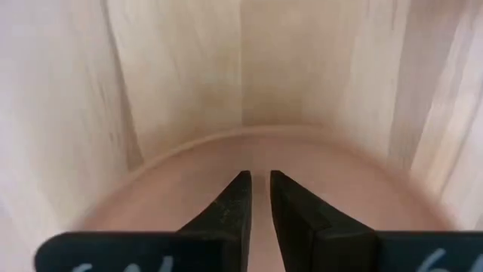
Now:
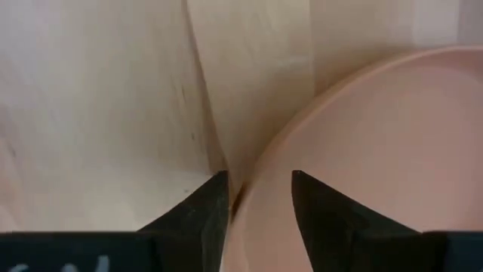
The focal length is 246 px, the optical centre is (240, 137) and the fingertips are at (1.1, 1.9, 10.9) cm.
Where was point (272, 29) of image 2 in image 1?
[200, 44]
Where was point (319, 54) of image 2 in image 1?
[248, 80]
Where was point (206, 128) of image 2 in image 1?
[125, 127]
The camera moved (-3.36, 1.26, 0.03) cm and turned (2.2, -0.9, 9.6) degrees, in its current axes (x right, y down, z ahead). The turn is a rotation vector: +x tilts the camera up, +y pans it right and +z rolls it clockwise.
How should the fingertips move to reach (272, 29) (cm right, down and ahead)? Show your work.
Same point in image 1: (200, 44)
Lens distortion: small
Without the rotation = (200, 44) rotated by (-2.2, 0.9, -9.6) degrees = (191, 62)
Parallax in x = 191 - 272 = -81 px
Pixels from centre = 191 - 240 = -49 px
Depth = (focal length · move right - pixels from centre · move ahead) / parallax = (246 · (-3.36) - (-49) · 0.03) / (-81) = (-826.56 - (-1.47)) / (-81) = -825.09 / (-81) = 10.2 cm
Right of the camera = (x - centre x) · depth / focal length = (272 - 240) · 10.2 / 246 = 1.3 cm
Down from the camera = (y - centre y) · depth / focal length = (29 - 137) · 10.2 / 246 = -4.5 cm
Offset = (right, down, depth) - fingertips = (1.3, -4.5, 10.2) - (1.1, 1.9, 10.9) = (0.2, -6.4, -0.7) cm
Would the fingertips close on that exact spot? no
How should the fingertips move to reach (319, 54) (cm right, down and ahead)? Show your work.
Same point in image 1: (248, 80)
Lens distortion: small
Without the rotation = (248, 80) rotated by (-2.2, 0.9, -9.6) degrees = (243, 89)
Parallax in x = 243 - 319 = -76 px
Pixels from centre = 243 - 240 = 3 px
Depth = (focal length · move right - pixels from centre · move ahead) / parallax = (246 · (-3.36) - 3 · 0.03) / (-76) = (-826.56 - 0.09) / (-76) = -826.65 / (-76) = 10.9 cm
Right of the camera = (x - centre x) · depth / focal length = (319 - 240) · 10.9 / 246 = 3.5 cm
Down from the camera = (y - centre y) · depth / focal length = (54 - 137) · 10.9 / 246 = -3.7 cm
Offset = (right, down, depth) - fingertips = (3.5, -3.7, 10.9) - (1.1, 1.9, 10.9) = (2.4, -5.6, 0.0) cm
Would the fingertips close on that exact spot? no
